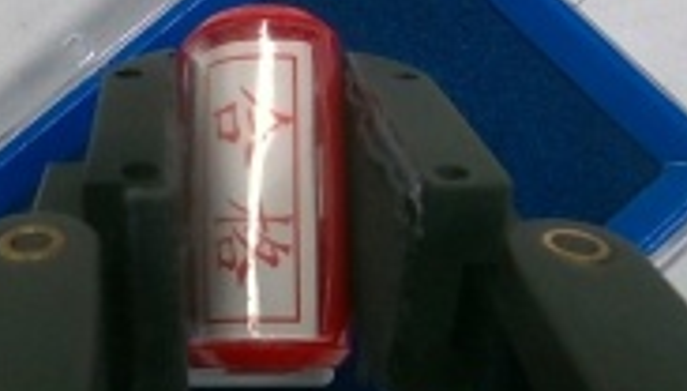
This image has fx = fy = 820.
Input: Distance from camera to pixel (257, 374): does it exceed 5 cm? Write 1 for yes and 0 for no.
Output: 1
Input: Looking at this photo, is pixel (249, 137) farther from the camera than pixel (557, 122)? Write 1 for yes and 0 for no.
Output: 0
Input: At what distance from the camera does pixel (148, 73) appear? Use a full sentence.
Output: The distance from the camera to pixel (148, 73) is 10.6 cm.
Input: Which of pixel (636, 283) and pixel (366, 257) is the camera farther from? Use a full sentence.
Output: Of the pair pixel (636, 283) and pixel (366, 257), the one farther out is pixel (366, 257).
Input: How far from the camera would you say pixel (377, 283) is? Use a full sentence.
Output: The camera sees pixel (377, 283) at a depth of 9.6 cm.
